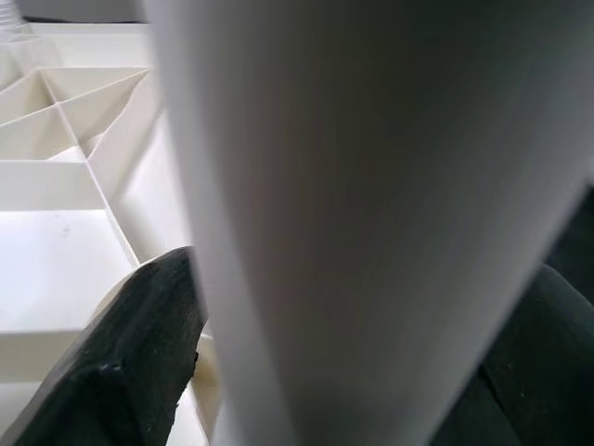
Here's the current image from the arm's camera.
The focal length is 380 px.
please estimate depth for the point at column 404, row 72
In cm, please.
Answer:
6.5cm
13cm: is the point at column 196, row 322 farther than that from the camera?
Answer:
no
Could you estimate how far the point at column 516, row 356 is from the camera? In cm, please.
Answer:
7.0cm
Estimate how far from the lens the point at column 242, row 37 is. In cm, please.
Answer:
7.0cm
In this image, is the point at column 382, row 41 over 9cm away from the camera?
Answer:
no
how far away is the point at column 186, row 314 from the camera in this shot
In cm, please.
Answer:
7.7cm
